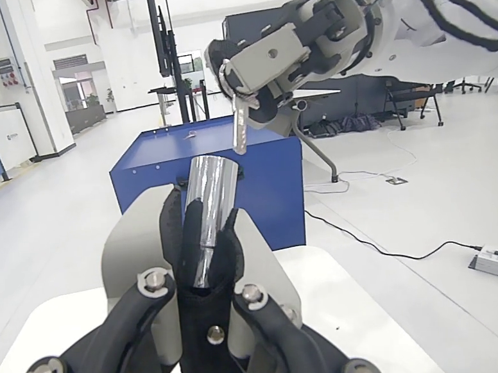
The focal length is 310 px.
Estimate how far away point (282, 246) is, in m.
0.71
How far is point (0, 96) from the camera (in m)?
5.07
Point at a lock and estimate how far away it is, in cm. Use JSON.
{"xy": [209, 193], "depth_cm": 12.6}
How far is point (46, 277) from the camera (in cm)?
190.4
